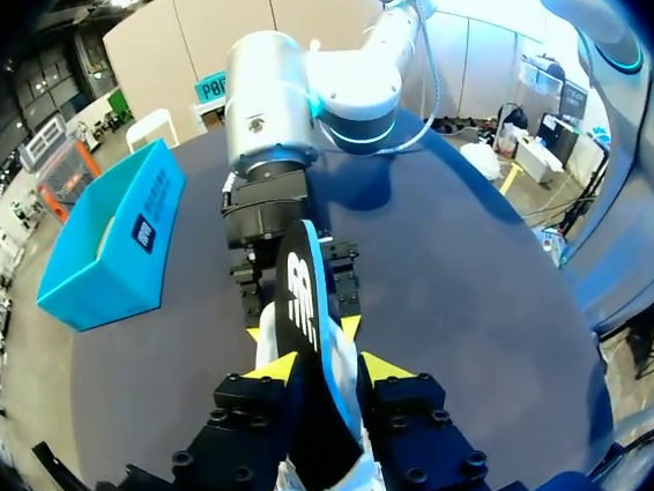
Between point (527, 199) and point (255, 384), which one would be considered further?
point (527, 199)

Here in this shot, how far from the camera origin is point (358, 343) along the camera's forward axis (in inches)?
10.23

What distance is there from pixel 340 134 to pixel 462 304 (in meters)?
0.27

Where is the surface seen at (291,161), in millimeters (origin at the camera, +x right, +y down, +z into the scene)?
(-34, -81, 223)

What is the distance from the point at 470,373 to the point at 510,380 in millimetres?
60

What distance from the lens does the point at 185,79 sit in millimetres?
1456

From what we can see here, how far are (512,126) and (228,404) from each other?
2627 mm

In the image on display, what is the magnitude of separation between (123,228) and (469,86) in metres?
2.69

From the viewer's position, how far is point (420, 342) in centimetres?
25.1

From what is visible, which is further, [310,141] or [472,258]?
[472,258]

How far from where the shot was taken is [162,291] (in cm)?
33.9

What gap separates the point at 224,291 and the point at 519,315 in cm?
41.5

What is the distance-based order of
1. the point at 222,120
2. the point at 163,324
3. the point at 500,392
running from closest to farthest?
the point at 500,392, the point at 163,324, the point at 222,120

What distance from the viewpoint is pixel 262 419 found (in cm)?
6.5

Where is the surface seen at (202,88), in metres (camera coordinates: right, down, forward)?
(-0.766, -0.988, 1.140)

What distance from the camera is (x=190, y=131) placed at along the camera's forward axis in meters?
1.83

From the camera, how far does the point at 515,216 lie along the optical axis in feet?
1.13

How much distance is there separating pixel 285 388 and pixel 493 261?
342mm

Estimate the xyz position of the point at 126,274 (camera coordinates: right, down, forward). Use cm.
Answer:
(-28.6, 3.5, 26.0)

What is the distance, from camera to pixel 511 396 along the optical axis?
184 mm

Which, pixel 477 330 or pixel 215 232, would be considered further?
pixel 215 232

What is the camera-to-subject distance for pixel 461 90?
5.747 ft

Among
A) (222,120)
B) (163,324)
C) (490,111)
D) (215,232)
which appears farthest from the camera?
(490,111)
